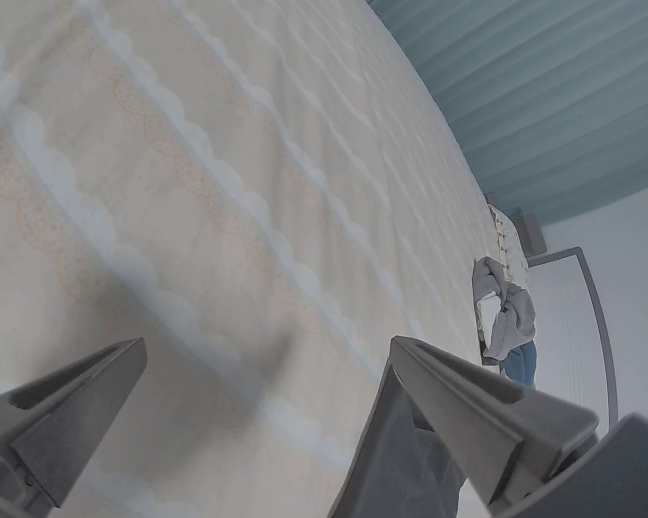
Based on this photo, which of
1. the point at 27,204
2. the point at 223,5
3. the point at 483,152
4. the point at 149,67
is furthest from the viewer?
the point at 483,152

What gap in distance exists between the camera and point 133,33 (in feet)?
0.33

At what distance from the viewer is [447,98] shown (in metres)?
1.24

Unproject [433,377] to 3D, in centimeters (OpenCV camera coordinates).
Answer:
(3.4, 3.7, 7.9)

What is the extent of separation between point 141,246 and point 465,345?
0.50 metres

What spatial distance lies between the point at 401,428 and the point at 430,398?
173 millimetres

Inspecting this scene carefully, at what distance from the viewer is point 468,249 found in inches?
23.95

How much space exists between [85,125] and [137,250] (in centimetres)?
6.8

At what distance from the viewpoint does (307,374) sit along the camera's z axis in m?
0.16

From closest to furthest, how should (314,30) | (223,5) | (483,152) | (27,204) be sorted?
(27,204) → (223,5) → (314,30) → (483,152)

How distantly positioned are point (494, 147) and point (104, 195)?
176.7cm

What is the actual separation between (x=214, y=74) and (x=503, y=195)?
188.2 cm

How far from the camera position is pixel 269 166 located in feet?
0.56

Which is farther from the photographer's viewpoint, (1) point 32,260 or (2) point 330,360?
(2) point 330,360

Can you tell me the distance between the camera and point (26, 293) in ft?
0.19

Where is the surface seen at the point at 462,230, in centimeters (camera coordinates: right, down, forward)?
(32.0, -5.7, 59.2)

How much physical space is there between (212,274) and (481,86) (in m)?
1.61

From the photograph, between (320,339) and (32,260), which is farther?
(320,339)

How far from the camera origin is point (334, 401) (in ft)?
0.58

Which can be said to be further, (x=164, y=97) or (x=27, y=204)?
(x=164, y=97)

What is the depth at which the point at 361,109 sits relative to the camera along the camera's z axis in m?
0.31

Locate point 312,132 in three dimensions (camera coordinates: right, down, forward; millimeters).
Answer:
(-8, -111, 217)

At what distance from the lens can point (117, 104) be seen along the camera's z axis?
93 mm
